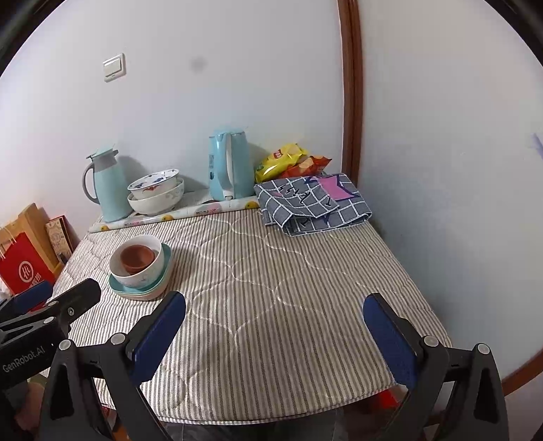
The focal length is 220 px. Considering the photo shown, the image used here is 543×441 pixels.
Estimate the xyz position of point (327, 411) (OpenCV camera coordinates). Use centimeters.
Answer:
(7.5, 25.9, 20.2)

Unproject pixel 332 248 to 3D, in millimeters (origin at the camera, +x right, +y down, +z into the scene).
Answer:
(132, 61, 457)

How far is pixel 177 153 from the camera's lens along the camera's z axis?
2.226ft

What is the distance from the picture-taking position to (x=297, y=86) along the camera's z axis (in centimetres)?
62.7

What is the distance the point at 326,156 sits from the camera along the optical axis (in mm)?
778

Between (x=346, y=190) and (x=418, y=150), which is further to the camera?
(x=346, y=190)

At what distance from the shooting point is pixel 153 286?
349 millimetres

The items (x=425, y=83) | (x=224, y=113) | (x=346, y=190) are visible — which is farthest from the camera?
(x=224, y=113)

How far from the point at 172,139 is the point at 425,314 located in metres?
0.840

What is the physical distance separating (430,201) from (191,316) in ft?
1.851

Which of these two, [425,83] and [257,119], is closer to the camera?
[425,83]

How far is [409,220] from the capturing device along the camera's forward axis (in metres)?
0.512

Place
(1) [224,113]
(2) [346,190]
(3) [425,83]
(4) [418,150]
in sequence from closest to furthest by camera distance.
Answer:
(3) [425,83] < (4) [418,150] < (2) [346,190] < (1) [224,113]

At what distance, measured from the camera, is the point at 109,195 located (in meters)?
0.563

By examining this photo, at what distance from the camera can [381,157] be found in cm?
59.7

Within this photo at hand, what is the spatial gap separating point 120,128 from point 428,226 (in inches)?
38.96

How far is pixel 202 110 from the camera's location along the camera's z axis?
0.622m

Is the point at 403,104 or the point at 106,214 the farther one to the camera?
the point at 106,214

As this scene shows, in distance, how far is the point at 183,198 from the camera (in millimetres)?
705

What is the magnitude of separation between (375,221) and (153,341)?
2.447 ft

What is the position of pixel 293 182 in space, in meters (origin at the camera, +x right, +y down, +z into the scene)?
(0.059, -0.102, 0.579)

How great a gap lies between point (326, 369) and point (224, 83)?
772 mm

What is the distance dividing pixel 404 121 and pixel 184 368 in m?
0.706
